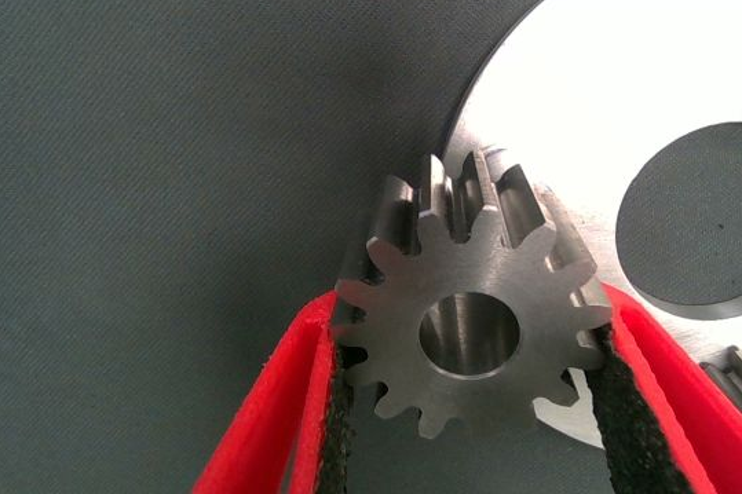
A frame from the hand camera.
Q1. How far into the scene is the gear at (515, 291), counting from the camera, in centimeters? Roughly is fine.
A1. That's 8 centimeters.

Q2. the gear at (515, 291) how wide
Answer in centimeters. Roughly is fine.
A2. Approximately 4 centimeters.

